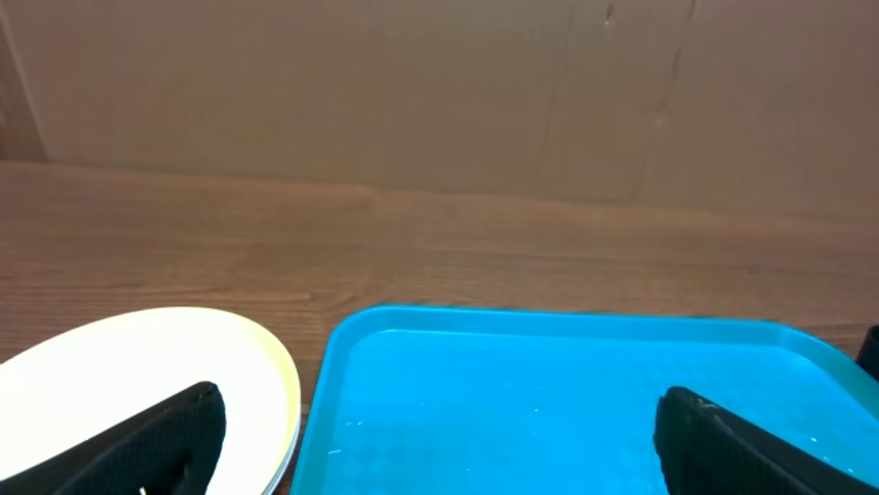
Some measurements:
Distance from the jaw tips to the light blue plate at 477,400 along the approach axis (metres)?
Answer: 0.157 metres
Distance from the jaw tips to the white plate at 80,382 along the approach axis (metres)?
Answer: 0.136 metres
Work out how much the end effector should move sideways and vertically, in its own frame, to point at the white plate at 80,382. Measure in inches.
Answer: 8.7 inches left, 4.8 inches down
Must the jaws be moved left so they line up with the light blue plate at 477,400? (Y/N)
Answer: N
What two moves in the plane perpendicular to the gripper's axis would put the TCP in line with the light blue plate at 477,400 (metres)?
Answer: 0.025 metres right, 0.155 metres down
